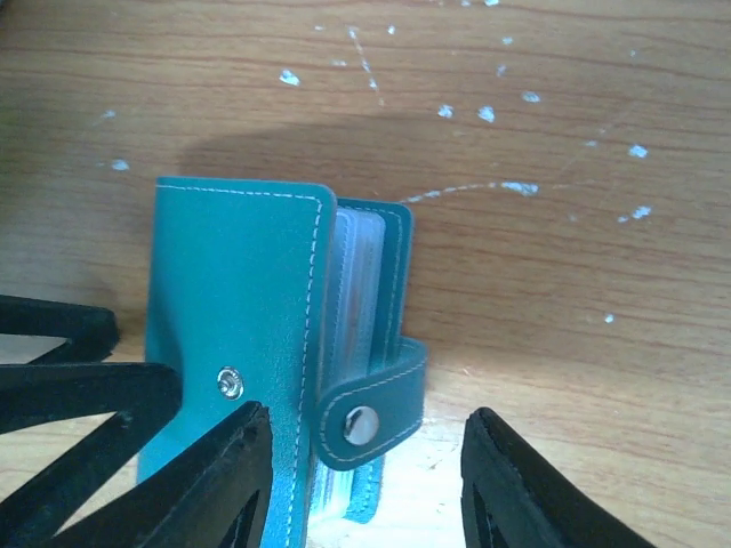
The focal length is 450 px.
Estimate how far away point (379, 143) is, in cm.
14.2
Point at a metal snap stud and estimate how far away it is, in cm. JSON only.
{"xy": [361, 421], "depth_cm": 11.3}
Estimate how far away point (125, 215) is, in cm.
15.8
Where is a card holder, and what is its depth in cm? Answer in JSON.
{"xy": [242, 246], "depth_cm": 11.6}
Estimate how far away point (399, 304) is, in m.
0.14
